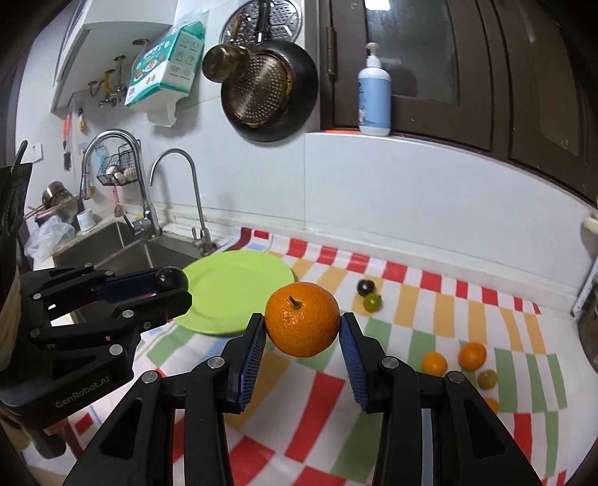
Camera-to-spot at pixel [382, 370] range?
In this image, the depth of the spot at pixel [382, 370] is roughly 70mm.
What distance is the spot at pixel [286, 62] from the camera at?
The camera is separated from the spot at pixel [286, 62] by 294mm.
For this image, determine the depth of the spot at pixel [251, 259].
The camera sees the spot at pixel [251, 259] at a depth of 445mm.
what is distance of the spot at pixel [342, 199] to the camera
Seen from the camera, the spot at pixel [342, 199] lies at a depth of 433mm.
